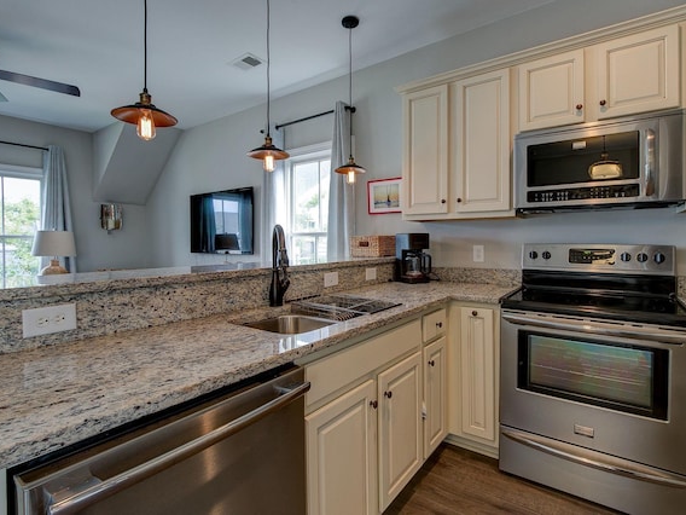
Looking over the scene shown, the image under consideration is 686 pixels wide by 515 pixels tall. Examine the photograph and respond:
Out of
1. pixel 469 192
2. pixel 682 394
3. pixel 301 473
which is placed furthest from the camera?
pixel 469 192

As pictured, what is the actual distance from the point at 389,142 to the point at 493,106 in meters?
1.02

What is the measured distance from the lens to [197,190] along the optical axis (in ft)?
16.3

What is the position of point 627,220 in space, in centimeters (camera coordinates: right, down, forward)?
(168, -22, 206)

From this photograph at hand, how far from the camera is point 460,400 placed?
2127mm

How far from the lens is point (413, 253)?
2664 mm

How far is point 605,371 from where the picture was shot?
1648 millimetres

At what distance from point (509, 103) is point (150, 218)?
545 cm

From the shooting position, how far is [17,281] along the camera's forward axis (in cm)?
131

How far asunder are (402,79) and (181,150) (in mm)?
3543

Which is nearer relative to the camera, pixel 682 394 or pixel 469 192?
pixel 682 394

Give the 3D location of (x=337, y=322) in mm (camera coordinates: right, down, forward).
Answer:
(-20, 276, 1556)

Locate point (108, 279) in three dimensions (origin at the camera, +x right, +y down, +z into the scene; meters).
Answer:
(-0.84, 0.08, 1.33)

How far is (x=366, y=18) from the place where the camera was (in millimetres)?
2596

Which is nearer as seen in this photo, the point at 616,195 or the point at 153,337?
the point at 153,337

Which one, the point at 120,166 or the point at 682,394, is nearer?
the point at 682,394

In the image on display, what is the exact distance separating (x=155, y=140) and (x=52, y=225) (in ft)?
5.68

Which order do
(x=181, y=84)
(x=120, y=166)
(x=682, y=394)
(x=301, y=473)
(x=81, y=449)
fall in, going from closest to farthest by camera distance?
(x=81, y=449)
(x=301, y=473)
(x=682, y=394)
(x=181, y=84)
(x=120, y=166)

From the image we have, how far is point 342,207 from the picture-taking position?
128 inches

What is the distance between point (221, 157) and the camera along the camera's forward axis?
4.67 m

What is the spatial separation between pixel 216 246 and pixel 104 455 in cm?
414

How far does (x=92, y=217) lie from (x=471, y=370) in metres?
5.65

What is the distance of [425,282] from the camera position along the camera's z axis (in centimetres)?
265
